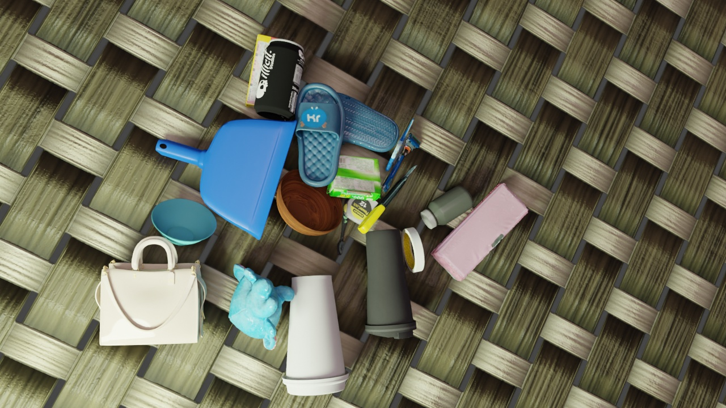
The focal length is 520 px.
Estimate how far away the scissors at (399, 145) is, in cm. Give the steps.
Edges: (413, 118), (386, 170)
Physical size across the view ≈ 12.4 cm
Size in the image = √((413 - 386)² + (170 - 118)²) = 59 px
Distance = focal length × physical size / size in the image = 520 × 12.4 / 59 = 109.3 cm
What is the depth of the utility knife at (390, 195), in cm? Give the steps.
Edges: (415, 165), (360, 232)
Physical size across the view ≈ 18.5 cm
Size in the image = √((415 - 360)² + (232 - 165)²) = 87 px
Distance = focal length × physical size / size in the image = 520 × 18.5 / 87 = 110.6 cm
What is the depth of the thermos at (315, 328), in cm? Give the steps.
Edges: (315, 275), (315, 396)
Physical size across the view ≈ 24.2 cm
Size in the image = 396 - 275 = 121 px
Distance = focal length × physical size / size in the image = 520 × 24.2 / 121 = 104.0 cm
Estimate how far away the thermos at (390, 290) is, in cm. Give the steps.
Edges: (391, 229), (390, 338)
Physical size across the view ≈ 22.6 cm
Size in the image = √((391 - 390)² + (338 - 229)²) = 109 px
Distance = focal length × physical size / size in the image = 520 × 22.6 / 109 = 107.8 cm
